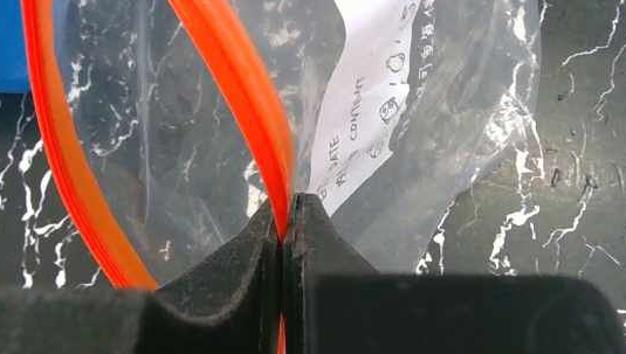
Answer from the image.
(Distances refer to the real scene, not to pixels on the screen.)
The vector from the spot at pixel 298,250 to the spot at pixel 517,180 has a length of 29 cm.
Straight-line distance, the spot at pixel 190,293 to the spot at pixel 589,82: 35 cm.
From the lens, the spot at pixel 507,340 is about 3 cm away.
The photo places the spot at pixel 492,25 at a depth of 24 cm.
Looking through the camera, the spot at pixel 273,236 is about 12 cm away.
